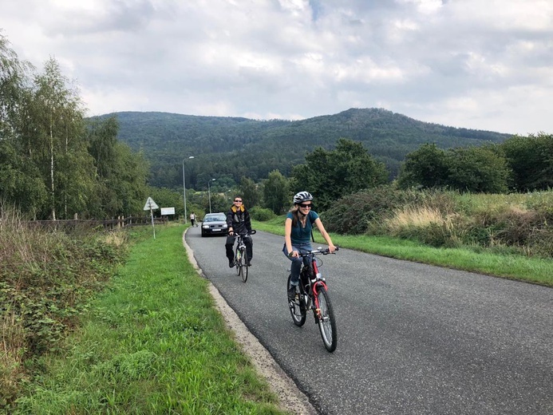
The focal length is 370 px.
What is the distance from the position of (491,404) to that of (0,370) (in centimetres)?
434

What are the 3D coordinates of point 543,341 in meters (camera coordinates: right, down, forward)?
(3.01, 1.52, 4.18)

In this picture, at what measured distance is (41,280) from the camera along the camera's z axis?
6414 mm

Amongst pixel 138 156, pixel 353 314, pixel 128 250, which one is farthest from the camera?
pixel 138 156

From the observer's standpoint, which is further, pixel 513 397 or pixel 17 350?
pixel 17 350

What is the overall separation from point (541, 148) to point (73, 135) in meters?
53.8

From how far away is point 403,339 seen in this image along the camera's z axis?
175 inches

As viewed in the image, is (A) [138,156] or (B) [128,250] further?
(A) [138,156]

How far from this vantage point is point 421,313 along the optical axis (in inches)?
214

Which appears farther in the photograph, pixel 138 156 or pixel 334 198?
pixel 334 198

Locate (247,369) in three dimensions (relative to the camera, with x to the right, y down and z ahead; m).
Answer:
(-0.28, 1.56, 3.55)

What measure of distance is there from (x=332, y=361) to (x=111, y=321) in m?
3.15

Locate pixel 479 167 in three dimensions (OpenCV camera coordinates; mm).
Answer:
(23682, -4708, 43281)

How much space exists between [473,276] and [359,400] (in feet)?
19.2

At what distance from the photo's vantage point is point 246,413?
278 cm

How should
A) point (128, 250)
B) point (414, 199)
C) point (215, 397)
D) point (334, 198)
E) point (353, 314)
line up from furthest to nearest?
1. point (334, 198)
2. point (414, 199)
3. point (128, 250)
4. point (353, 314)
5. point (215, 397)

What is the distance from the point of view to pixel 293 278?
507 centimetres

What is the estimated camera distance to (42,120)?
18.4 m

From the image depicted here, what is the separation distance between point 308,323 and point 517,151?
5749 cm

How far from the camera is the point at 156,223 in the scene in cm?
4747

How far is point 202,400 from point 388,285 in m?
5.25

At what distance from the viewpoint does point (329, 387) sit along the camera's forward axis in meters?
3.38

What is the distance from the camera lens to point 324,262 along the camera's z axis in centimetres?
1043
